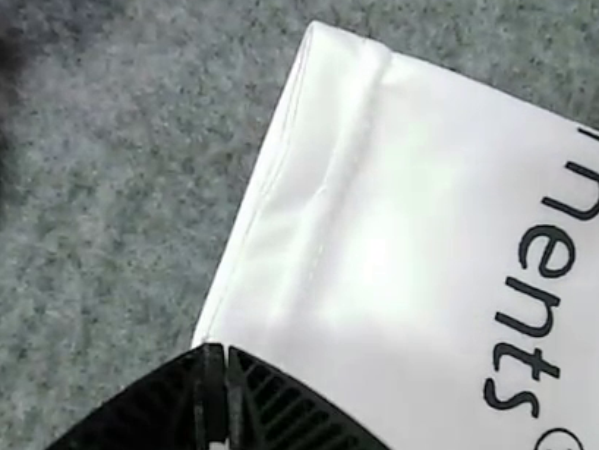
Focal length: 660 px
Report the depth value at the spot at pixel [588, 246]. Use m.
Approx. 0.151 metres
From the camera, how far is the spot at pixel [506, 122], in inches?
Approx. 6.0 inches
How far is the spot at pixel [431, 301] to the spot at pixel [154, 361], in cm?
Approx. 6.1 centimetres
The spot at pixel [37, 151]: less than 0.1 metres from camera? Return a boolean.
False
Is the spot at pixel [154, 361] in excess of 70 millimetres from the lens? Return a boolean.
True
